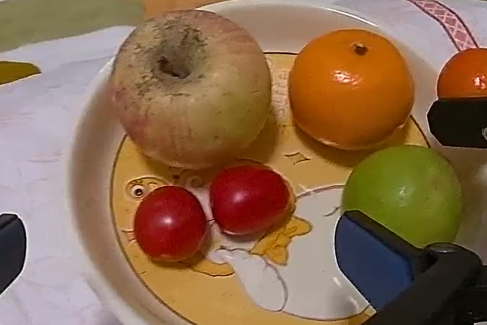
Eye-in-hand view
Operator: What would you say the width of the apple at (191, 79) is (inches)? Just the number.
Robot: 2.7
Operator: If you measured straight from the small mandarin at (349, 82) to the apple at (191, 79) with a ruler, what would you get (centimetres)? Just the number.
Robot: 7.2
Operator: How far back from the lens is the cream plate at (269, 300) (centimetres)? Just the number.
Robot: 21.4
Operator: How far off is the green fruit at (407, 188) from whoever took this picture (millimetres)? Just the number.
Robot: 192
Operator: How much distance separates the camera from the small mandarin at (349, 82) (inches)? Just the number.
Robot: 9.0
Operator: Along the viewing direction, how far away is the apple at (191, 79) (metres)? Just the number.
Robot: 0.219
